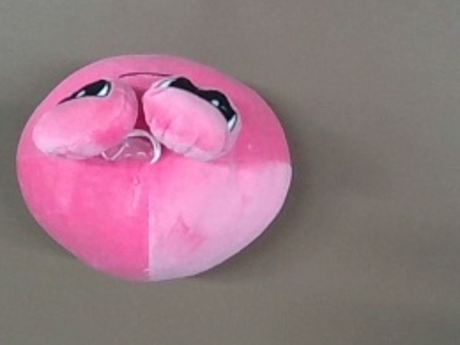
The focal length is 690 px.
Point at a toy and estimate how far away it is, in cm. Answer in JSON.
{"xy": [153, 160], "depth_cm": 41.1}
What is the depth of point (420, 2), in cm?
53.2
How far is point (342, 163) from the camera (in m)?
0.55
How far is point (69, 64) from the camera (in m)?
0.55
